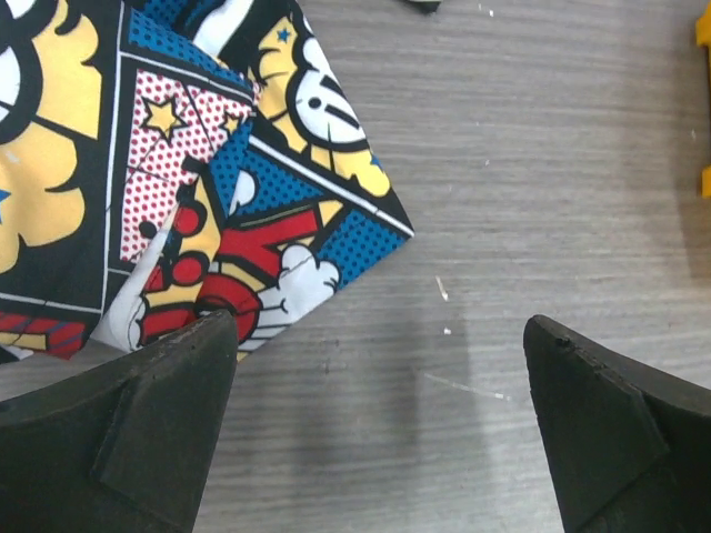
Prompt: How far back from the spot at (x=252, y=426) is the spot at (x=430, y=235) along the optical axis?
A. 2.7 cm
B. 1.3 cm
C. 5.7 cm
Response: A. 2.7 cm

Prompt: How far is the spot at (x=97, y=90) from where the picture was taken?
A. 9.1 cm
B. 16.8 cm
Response: B. 16.8 cm

Prompt: How far does the spot at (x=413, y=410) sit from the spot at (x=226, y=328)?
A. 28.7 cm
B. 8.0 cm
C. 15.1 cm
Response: B. 8.0 cm

Prompt: how far away is the spot at (x=469, y=322) from the camera in this shot
A. 30.2 cm
B. 19.2 cm
Response: B. 19.2 cm

